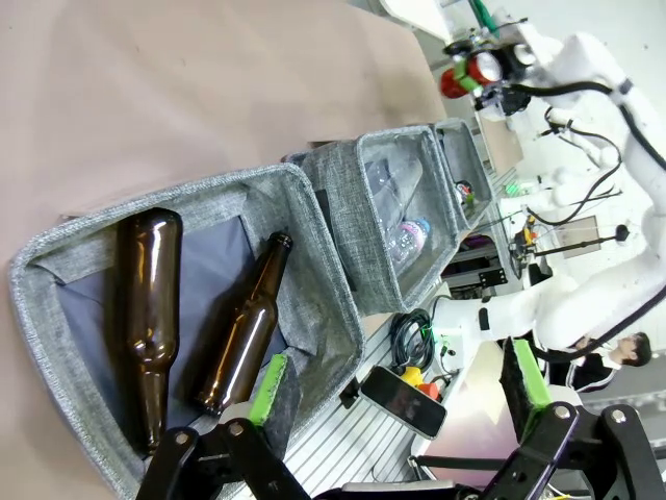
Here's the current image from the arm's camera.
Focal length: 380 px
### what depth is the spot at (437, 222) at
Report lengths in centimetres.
66.2 cm.

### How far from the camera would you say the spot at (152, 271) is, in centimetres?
26.3 cm.

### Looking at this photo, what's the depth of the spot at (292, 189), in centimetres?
37.1 cm.

